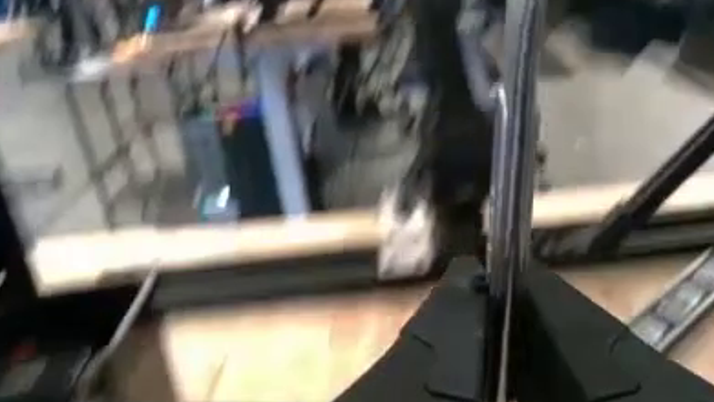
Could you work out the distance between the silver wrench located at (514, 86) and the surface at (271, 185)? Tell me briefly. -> approx 95.5 in
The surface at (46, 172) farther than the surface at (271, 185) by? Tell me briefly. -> Looks like 37.5 in.
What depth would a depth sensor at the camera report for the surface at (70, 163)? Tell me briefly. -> Looks like 134.3 in.
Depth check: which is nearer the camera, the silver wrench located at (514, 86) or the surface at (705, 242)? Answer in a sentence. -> The silver wrench located at (514, 86) is closer to the camera.
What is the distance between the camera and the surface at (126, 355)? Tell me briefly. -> Roughly 13.2 in.
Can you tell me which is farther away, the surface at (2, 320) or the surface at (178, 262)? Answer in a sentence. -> The surface at (178, 262) is further away.
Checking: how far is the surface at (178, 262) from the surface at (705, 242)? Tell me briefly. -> approx 22.4 in
